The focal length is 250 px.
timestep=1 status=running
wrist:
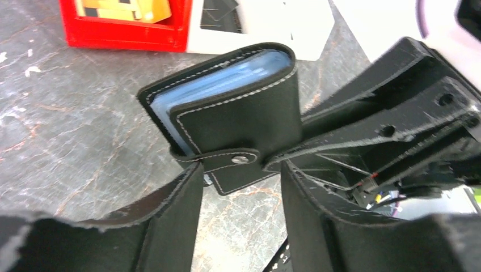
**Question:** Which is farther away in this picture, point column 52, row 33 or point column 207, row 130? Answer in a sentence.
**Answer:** Point column 52, row 33 is further away.

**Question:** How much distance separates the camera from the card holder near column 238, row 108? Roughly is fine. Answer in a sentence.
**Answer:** It's about 115 mm away.

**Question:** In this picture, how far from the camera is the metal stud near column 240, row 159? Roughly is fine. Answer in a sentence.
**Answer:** The metal stud near column 240, row 159 sits about 150 mm away.

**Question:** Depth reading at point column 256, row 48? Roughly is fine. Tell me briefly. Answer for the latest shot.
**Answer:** Approximately 117 mm.

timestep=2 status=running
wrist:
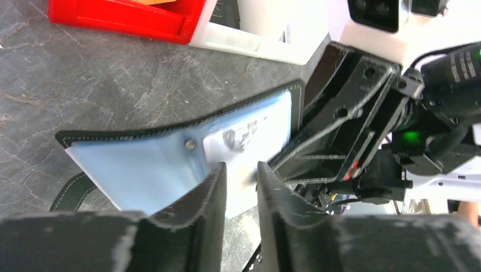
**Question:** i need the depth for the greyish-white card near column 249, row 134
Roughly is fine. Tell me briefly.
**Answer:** 151 mm.

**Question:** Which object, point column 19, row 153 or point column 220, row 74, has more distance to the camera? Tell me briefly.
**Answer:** Point column 220, row 74.

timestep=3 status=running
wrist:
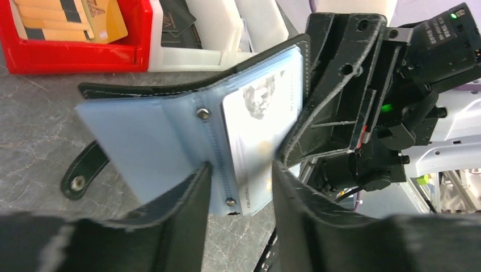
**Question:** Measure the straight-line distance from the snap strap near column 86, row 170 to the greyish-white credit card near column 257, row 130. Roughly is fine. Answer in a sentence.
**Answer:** That's roughly 195 mm.

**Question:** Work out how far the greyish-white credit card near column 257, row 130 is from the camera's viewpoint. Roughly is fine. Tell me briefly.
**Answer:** Close to 132 mm.

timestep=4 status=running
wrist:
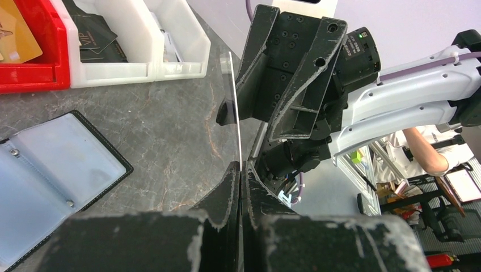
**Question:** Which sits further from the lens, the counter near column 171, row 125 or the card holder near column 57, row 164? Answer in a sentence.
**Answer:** The farther one is the counter.

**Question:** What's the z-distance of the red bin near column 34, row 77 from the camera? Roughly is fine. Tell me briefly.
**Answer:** Somewhere near 253 mm.

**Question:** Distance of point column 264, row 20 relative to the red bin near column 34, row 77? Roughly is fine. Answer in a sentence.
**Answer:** The distance is about 243 mm.

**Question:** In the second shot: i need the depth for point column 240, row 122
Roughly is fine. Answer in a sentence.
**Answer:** I'd estimate 142 mm.

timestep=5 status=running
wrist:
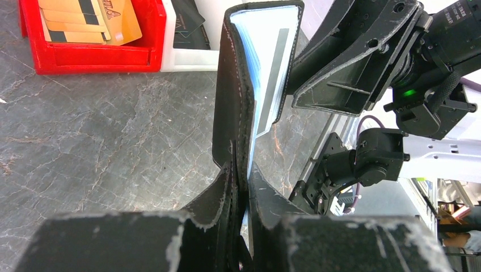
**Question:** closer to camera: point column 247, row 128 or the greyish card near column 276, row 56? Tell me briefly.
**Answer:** Should be point column 247, row 128.

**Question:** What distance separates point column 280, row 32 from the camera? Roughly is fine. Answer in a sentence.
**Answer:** Its depth is about 165 mm.

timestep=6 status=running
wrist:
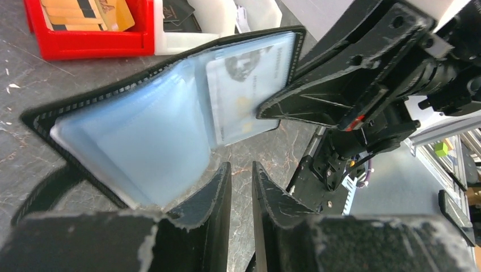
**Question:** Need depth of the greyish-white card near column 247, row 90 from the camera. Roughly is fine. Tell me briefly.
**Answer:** 167 mm from the camera.

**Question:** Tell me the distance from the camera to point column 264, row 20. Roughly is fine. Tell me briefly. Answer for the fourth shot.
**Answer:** About 211 mm from the camera.

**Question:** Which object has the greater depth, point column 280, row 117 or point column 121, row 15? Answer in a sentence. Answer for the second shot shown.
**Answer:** Point column 121, row 15, it's more distant.

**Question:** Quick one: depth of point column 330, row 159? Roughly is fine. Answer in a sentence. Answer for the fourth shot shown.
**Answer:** Its depth is about 785 mm.

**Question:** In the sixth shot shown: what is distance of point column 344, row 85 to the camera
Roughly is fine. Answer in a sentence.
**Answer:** The camera is 202 mm from point column 344, row 85.

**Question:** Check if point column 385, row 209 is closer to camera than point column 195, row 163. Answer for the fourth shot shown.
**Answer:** No.

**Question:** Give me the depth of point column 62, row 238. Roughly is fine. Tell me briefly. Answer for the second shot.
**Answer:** 32 mm or so.

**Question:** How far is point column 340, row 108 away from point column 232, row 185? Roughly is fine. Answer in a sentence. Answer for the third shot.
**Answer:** I get 112 mm.

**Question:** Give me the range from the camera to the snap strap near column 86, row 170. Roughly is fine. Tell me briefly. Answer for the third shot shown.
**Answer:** 236 mm or so.

